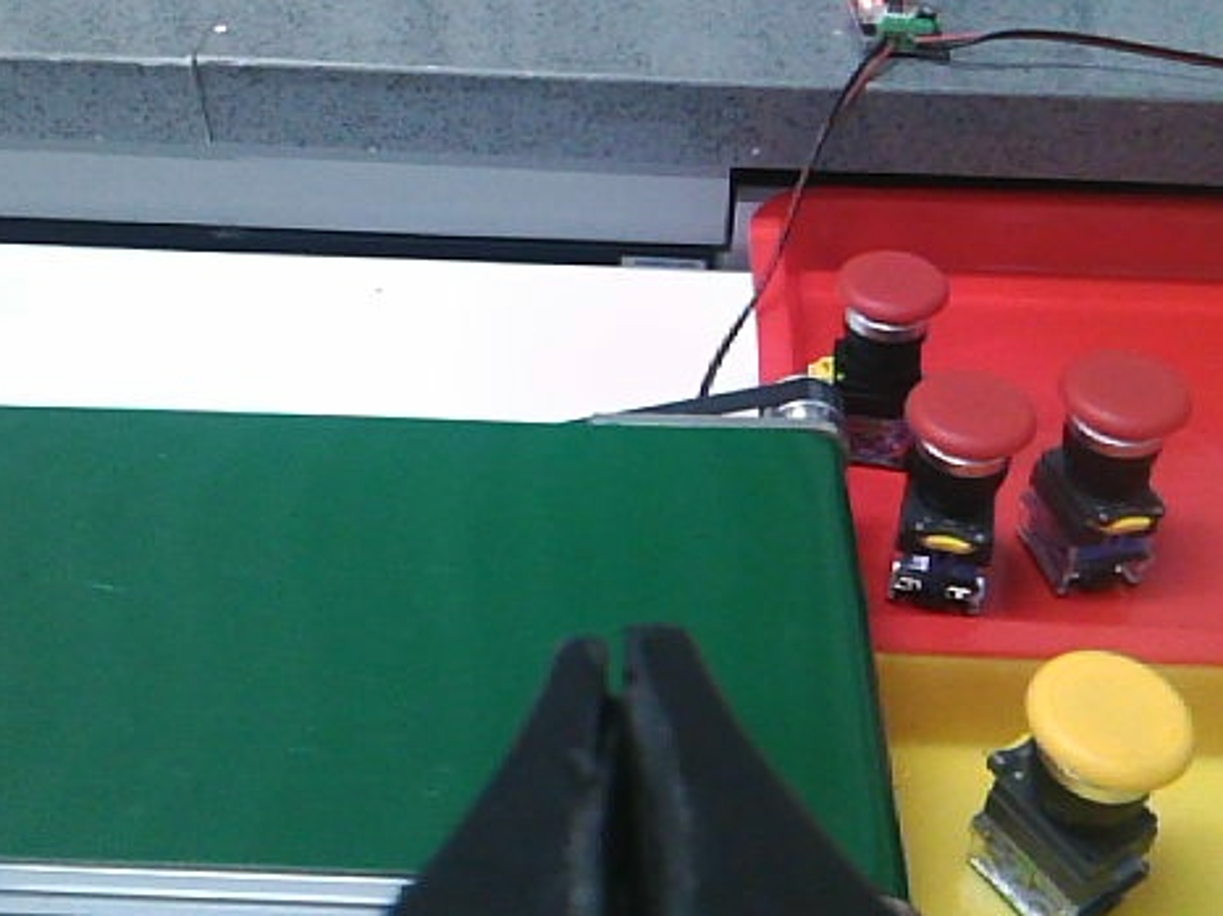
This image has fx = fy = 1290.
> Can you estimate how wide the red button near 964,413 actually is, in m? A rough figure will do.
0.04 m.
